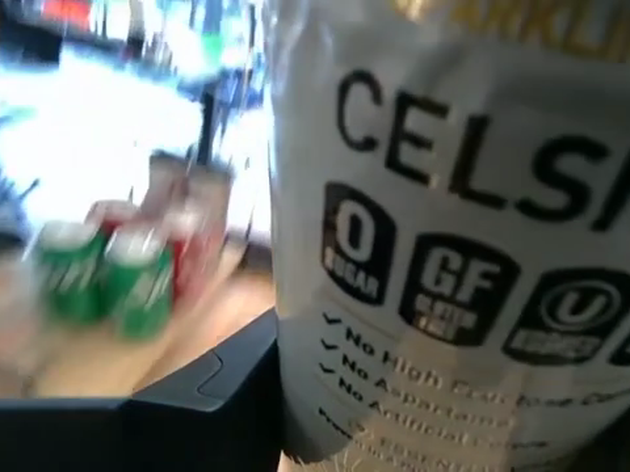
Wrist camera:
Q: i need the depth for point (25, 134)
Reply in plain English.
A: The camera is separated from point (25, 134) by 254.1 centimetres.
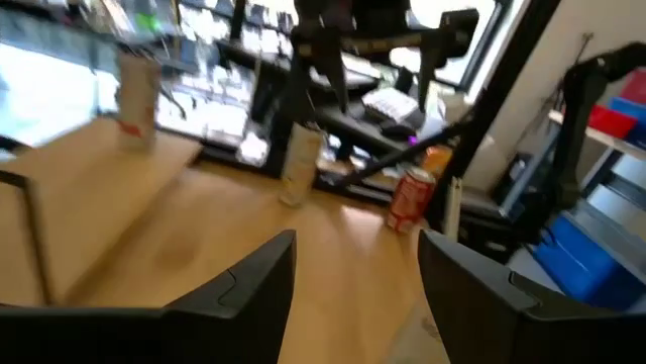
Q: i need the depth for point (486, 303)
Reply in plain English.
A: The camera is separated from point (486, 303) by 6.7 centimetres.
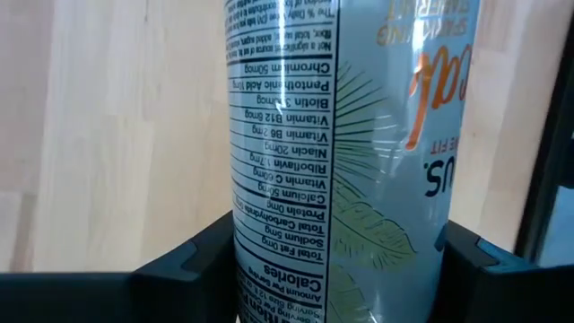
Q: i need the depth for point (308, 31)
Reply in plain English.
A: The camera is separated from point (308, 31) by 5.5 centimetres.
